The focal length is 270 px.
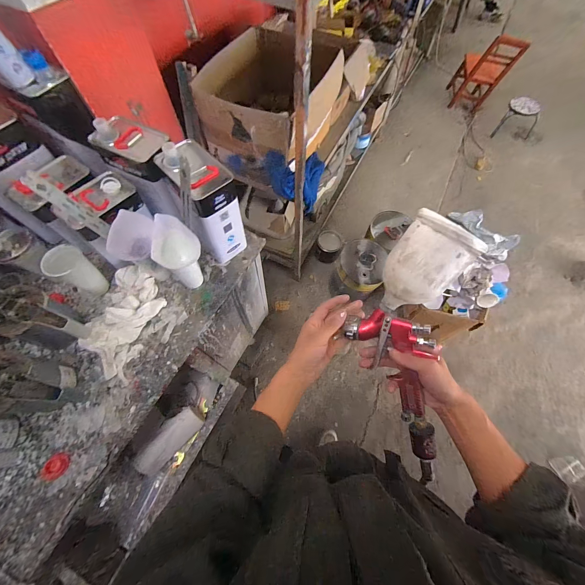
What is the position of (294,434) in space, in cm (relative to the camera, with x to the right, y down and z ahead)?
(1.2, 73.4, 136.8)

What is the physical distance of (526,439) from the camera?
54.07 inches

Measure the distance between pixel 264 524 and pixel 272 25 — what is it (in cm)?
147.7

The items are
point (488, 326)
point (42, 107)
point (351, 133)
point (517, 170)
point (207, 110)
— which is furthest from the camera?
point (517, 170)

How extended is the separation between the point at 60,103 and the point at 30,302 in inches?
20.87

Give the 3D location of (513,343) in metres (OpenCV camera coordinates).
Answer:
(1.287, 0.296, 1.546)

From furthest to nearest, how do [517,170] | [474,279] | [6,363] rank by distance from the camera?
[517,170] → [474,279] → [6,363]

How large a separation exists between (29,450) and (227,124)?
1.027 metres

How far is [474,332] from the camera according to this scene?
1554 millimetres

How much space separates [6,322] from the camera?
21.09 inches

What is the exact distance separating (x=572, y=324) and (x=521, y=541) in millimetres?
1896

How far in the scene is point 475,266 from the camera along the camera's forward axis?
1214 millimetres

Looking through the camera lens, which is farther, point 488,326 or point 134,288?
point 488,326

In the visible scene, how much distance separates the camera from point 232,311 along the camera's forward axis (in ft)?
3.015

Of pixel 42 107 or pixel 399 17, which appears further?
pixel 399 17

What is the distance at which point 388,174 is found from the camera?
6.864ft

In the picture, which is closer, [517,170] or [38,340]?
[38,340]

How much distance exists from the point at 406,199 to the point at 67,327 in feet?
6.840

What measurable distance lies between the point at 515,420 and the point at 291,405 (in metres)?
1.648

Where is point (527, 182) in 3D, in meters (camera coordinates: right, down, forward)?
(1.699, -0.797, 1.918)

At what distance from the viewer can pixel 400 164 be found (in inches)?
84.00

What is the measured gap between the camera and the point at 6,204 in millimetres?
653

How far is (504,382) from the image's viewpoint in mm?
1473
